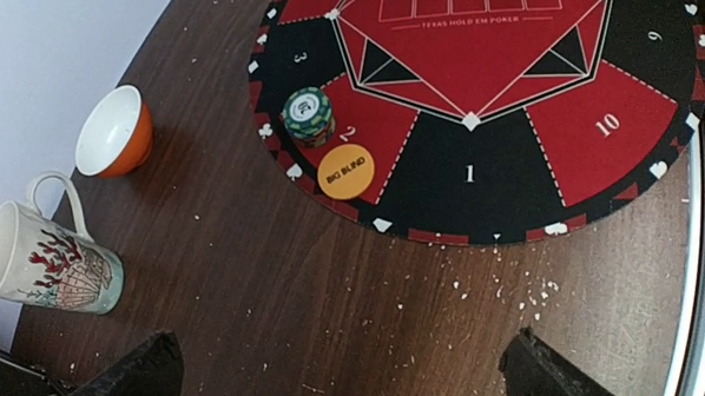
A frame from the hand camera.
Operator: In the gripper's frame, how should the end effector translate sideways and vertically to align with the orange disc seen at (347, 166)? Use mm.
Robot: It's 2 mm to the right and 57 mm down.
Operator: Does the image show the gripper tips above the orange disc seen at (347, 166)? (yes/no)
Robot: No.
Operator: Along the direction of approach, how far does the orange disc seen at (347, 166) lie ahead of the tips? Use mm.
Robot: 228 mm along the approach axis.
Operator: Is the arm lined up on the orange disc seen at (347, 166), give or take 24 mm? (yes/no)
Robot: no
